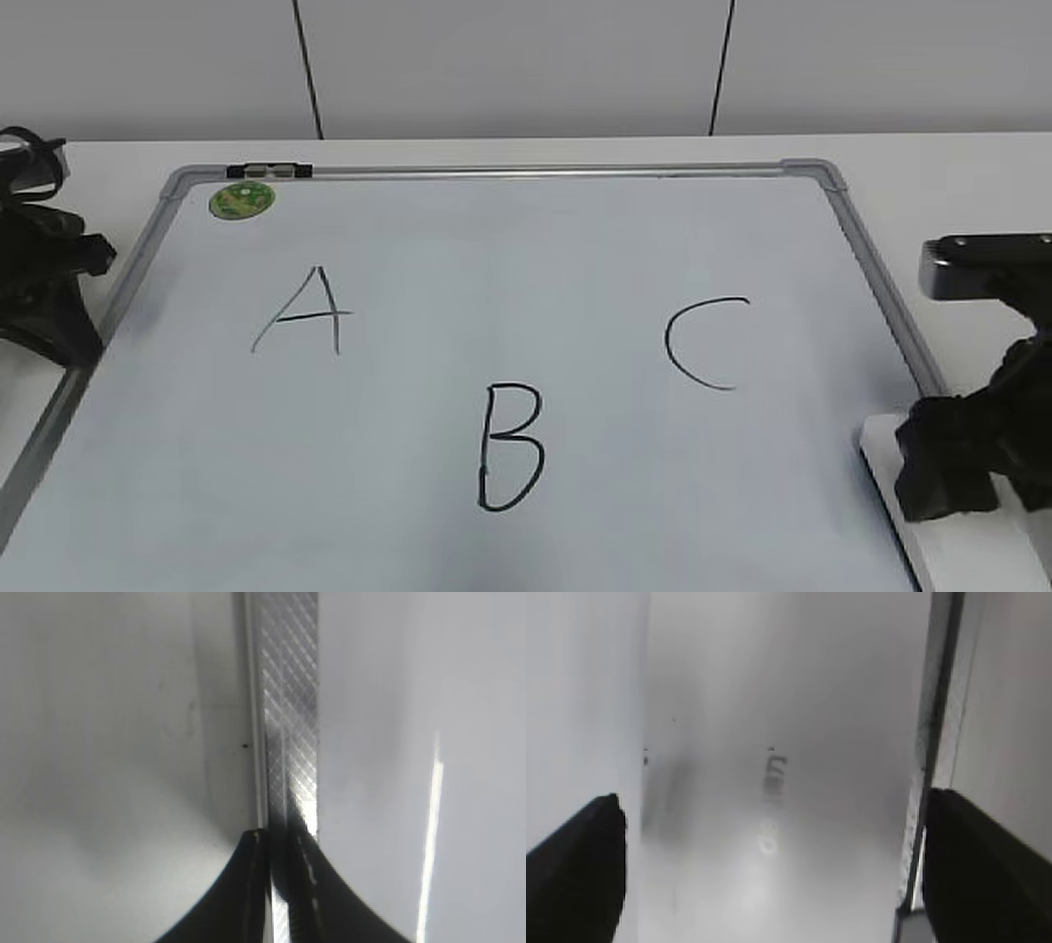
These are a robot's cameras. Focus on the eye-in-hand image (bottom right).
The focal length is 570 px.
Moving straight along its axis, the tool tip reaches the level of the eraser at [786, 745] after 2.0 centimetres.
